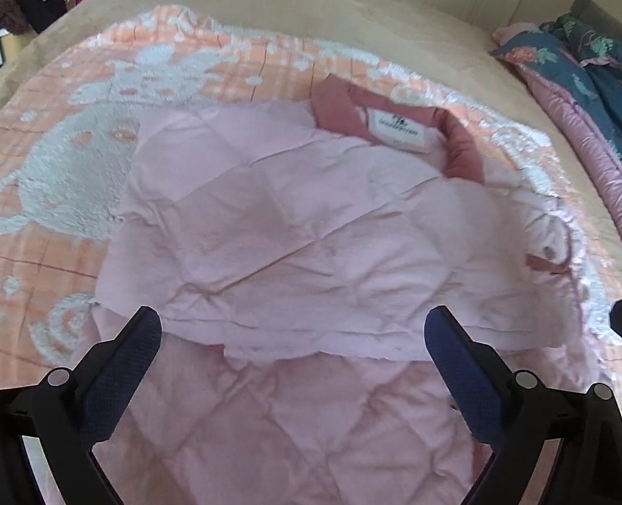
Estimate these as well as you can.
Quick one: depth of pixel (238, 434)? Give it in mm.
169 mm.
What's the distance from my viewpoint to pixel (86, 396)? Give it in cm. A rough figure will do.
6 cm.
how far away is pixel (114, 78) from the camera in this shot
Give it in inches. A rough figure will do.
13 in.
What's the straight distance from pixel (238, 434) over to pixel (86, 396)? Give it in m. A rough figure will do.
0.14 m.
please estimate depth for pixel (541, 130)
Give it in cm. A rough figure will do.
64 cm.
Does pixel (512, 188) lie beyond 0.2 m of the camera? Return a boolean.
True
